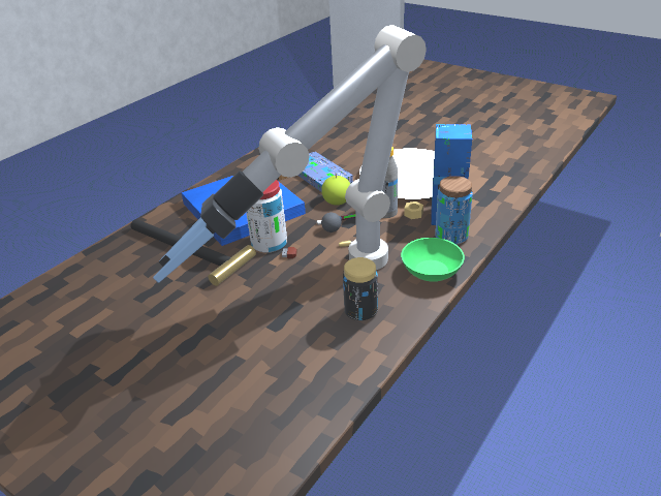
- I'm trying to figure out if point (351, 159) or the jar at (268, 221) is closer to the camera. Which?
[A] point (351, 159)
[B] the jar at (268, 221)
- [B]
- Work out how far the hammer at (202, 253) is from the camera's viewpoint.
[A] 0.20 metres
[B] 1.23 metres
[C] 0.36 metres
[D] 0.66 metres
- [B]
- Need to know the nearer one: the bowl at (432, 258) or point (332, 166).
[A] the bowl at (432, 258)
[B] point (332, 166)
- [A]
